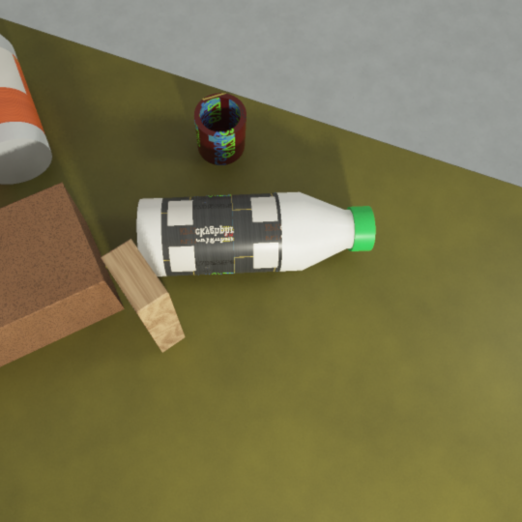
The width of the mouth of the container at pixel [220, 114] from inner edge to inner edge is 2.9 cm.
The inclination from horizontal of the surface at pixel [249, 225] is 13 degrees.
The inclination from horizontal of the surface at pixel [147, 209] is 22 degrees.
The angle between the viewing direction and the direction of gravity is 21 degrees.
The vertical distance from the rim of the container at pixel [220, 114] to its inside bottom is 3.6 cm.
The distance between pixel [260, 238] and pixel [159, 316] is 8.5 cm.
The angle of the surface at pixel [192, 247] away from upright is 50 degrees.
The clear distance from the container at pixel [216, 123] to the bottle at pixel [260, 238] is 4.2 cm.
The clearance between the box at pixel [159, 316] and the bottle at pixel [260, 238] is 0.7 cm.
